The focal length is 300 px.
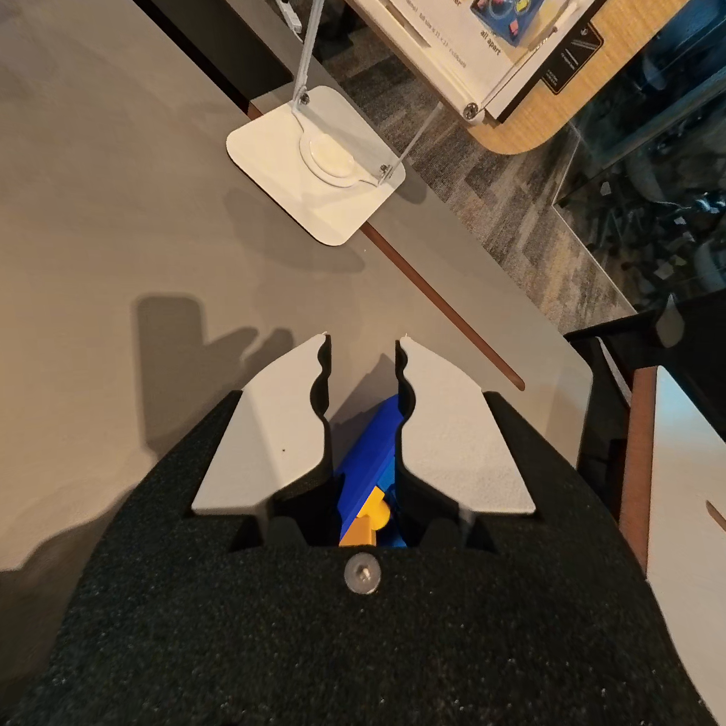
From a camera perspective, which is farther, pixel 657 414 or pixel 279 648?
pixel 657 414

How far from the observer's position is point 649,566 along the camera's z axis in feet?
1.156

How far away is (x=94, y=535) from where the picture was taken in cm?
21.2

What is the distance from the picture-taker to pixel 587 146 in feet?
9.281

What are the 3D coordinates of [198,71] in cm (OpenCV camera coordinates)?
(-18.5, -32.7, 34.2)

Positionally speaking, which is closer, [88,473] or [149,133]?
[88,473]

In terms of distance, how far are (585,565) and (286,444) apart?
0.064 meters

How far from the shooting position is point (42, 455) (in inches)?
8.28

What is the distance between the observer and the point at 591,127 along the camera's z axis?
2987 mm

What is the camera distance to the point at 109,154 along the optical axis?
0.912ft

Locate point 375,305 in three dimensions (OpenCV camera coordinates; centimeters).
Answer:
(1.5, -7.1, 37.9)

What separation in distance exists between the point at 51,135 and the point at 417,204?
0.408 m

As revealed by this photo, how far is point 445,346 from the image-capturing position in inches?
16.46

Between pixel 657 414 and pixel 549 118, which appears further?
pixel 657 414

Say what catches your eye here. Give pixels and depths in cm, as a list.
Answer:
- grey tabletop [118, 196]: 27.3 cm

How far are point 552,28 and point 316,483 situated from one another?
0.372 m

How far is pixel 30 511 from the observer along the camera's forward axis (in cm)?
20.1

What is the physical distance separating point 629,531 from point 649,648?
0.482m
